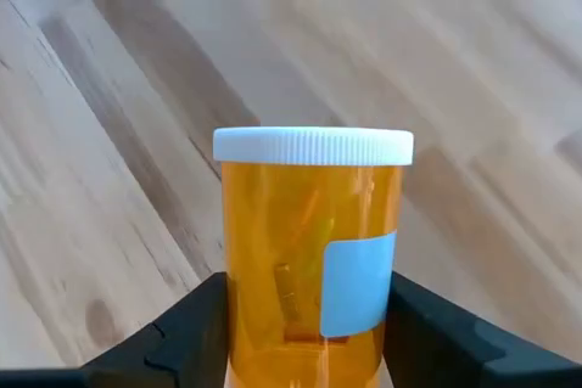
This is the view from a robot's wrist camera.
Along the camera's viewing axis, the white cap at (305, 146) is 0.076 m out.
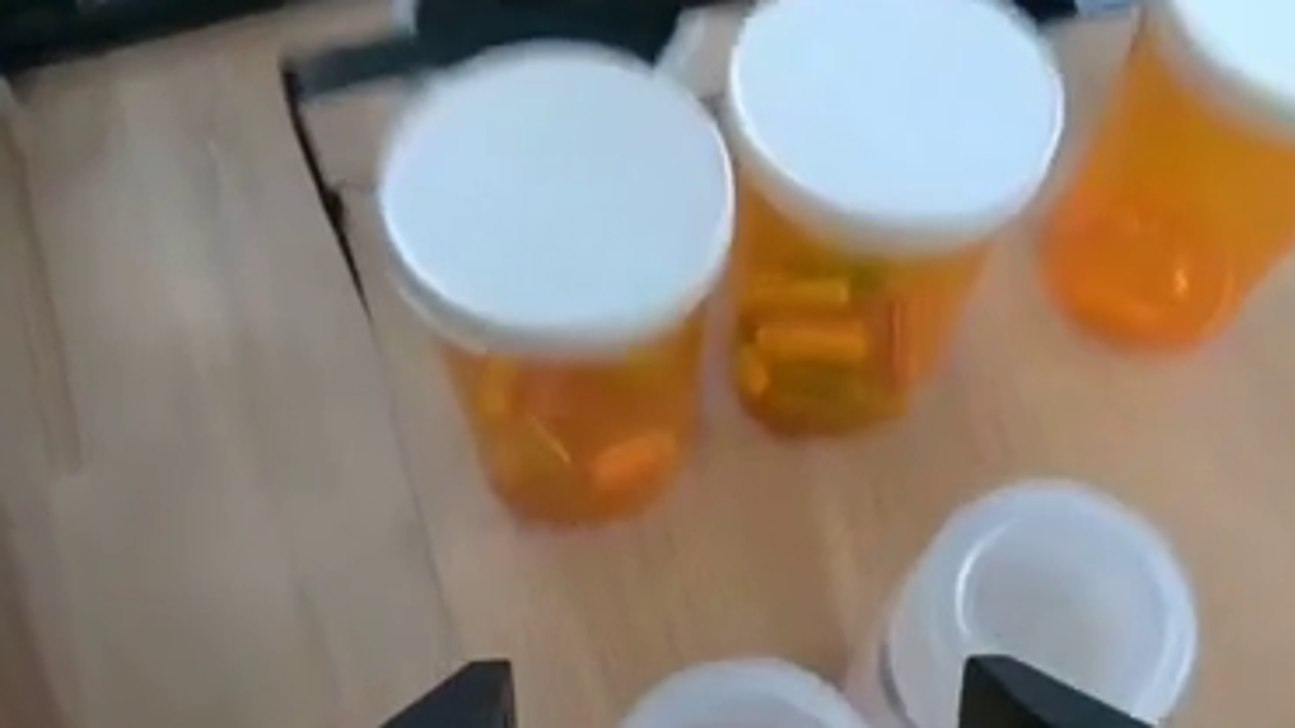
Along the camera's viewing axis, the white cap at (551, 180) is 0.144 m out.
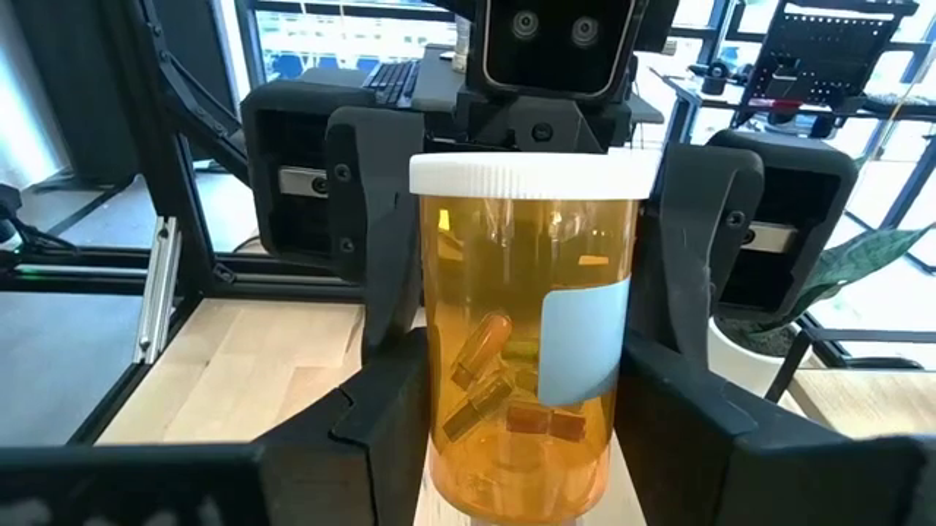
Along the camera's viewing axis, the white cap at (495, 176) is 0.076 m out.
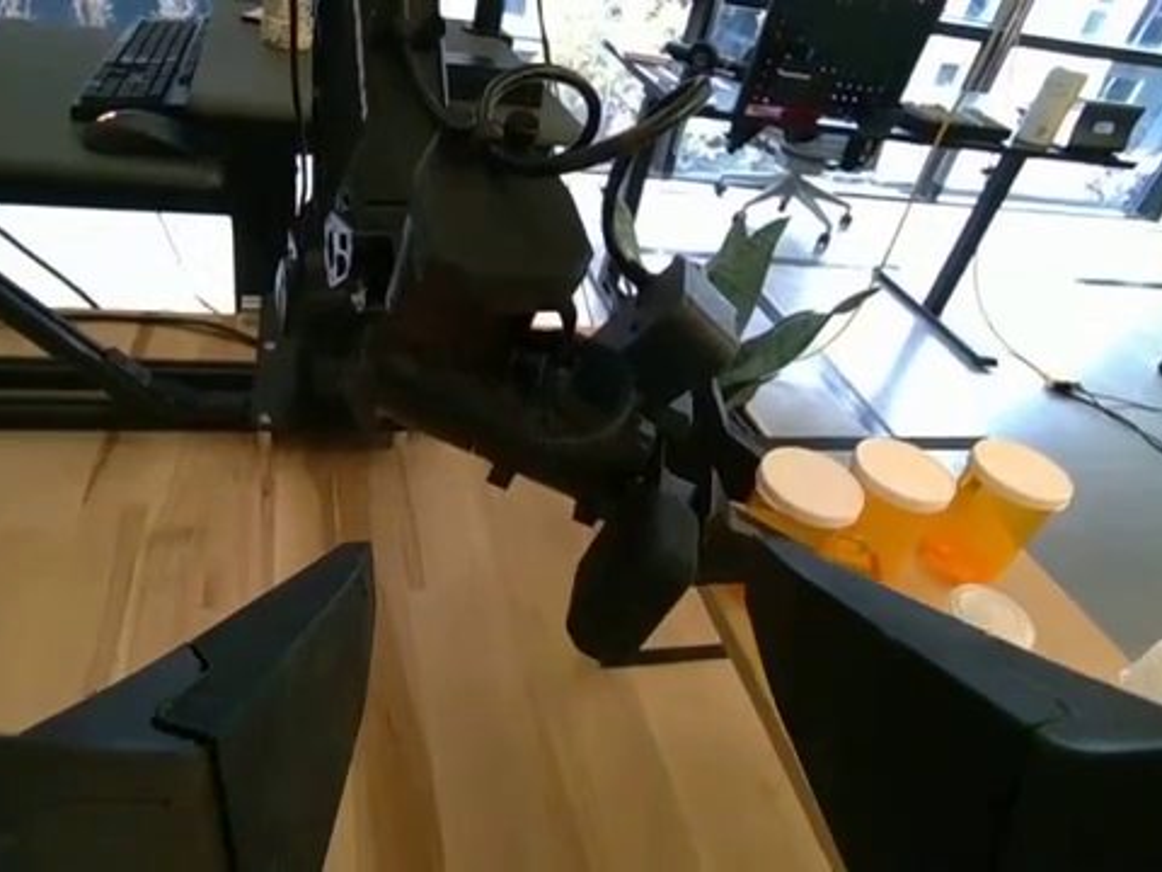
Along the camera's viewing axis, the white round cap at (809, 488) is 0.338 m out.
